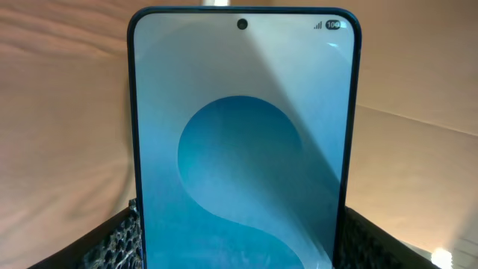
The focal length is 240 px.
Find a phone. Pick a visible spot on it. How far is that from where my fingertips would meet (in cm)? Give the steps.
Where the fingertips would meet: pixel (238, 220), depth ≈ 9.5 cm
Phone: pixel (244, 71), depth ≈ 7.7 cm
Forward = object depth - fingertip depth = 7.7 - 9.5 = -1.8 cm
Right of the fingertips ≈ 0.2 cm
Down from the fingertips ≈ -5.4 cm
Total distance = sqrt(forward^2 + right^2 + down^2) = sqrt((-1.8)^2 + 0.2^2 + (-5.4)^2) = 5.7 cm
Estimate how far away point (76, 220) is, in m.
0.354
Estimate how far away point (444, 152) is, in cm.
70.4
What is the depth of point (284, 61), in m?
0.076
